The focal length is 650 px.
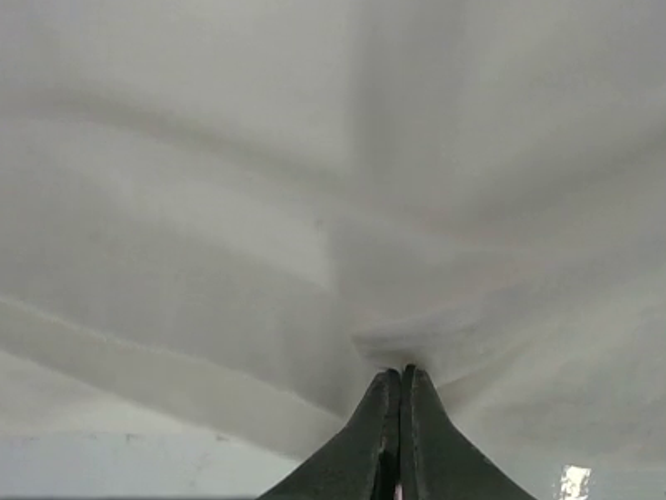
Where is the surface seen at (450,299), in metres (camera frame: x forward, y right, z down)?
(0.178, 0.033, 0.014)

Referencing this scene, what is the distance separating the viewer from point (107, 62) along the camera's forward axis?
16.8cm

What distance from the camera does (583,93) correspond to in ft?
0.510

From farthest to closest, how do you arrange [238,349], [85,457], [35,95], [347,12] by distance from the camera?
[85,457], [238,349], [35,95], [347,12]

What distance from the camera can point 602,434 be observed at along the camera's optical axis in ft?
0.636

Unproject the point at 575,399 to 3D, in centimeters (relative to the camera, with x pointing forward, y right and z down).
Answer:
(19.2, 7.5, 4.6)

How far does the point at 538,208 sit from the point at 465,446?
0.314 feet

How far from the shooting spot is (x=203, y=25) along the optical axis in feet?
0.516

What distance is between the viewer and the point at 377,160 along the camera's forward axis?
17.1cm

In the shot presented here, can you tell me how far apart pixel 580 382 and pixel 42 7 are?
0.573 feet

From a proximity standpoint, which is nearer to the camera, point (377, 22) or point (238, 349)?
point (377, 22)

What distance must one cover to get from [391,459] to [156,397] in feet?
0.445

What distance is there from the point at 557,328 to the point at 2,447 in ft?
0.636

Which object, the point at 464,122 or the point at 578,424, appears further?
the point at 578,424

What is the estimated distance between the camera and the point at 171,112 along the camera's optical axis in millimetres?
173

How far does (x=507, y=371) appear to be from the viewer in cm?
19.1

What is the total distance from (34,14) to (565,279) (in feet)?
0.486

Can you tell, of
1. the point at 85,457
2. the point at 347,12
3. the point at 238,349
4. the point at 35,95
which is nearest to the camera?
the point at 347,12

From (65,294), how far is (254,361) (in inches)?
2.30

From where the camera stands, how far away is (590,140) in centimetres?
16.1

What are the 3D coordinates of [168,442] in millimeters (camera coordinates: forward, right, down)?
(221, -55, 65)

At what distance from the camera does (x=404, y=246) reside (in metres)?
0.180
